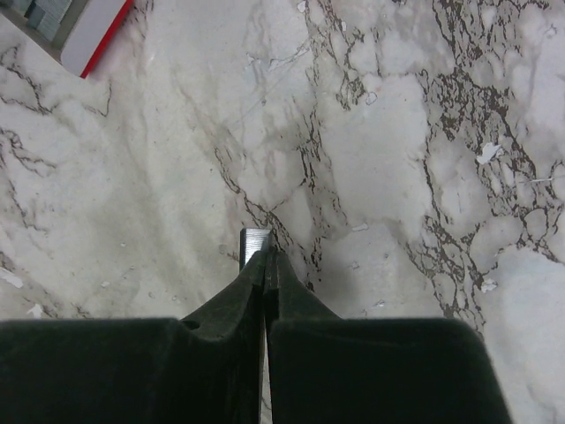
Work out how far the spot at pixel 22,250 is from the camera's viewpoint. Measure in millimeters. 170 mm.
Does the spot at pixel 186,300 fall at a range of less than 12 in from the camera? Yes
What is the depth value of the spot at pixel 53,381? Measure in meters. Depth: 0.031 m.
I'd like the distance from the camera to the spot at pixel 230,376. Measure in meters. It's about 0.054 m away.
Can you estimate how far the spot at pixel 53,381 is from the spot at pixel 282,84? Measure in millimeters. It's about 128 mm.
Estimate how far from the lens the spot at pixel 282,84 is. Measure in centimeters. That's 13.8 cm.
